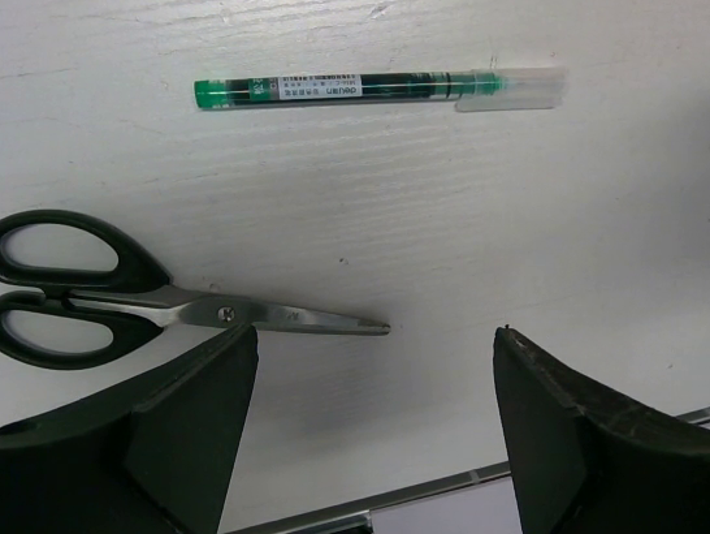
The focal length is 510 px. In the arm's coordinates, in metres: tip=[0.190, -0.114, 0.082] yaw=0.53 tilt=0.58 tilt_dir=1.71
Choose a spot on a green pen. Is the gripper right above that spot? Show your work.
Green pen: at (535, 87)
Going straight down, the gripper lands at: (337, 261)
Error right in the picture ~ 0.083 m
Error up in the picture ~ 0.070 m
Picture right, in the arm's axes = (cos(yaw), sin(yaw)) = (cos(0.53), sin(0.53)) = (0.863, 0.506)
Picture up, in the arm's axes = (-sin(yaw), cos(yaw)) = (-0.506, 0.863)
Move = error right * picture right + error up * picture up = 0.083 * (0.863, 0.506) + 0.070 * (-0.506, 0.863) = (0.036, 0.102) m
New position = tip + move = (0.190, -0.114) + (0.036, 0.102) = (0.226, -0.012) m
Length of the move = sqrt(0.036**2 + 0.102**2) = 0.108 m
Lined up (within 0.02 m)? 0.108 >= 0.02, so no
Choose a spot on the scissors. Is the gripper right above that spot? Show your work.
Scissors: at (133, 298)
Going straight down, the gripper lands at: (337, 261)
Error right in the picture ~ -0.081 m
Error up in the picture ~ -0.008 m
Picture right, in the arm's axes = (cos(yaw), sin(yaw)) = (cos(0.53), sin(0.53)) = (0.863, 0.506)
Picture up, in the arm's axes = (-sin(yaw), cos(yaw)) = (-0.506, 0.863)
Move = error right * picture right + error up * picture up = -0.081 * (0.863, 0.506) + (-0.008) * (-0.506, 0.863) = (-0.066, -0.048) m
New position = tip + move = (0.190, -0.114) + (-0.066, -0.048) = (0.124, -0.162) m
Length of the move = sqrt((-0.066)**2 + (-0.048)**2) = 0.082 m
Lined up (within 0.02 m)? 0.082 >= 0.02, so no
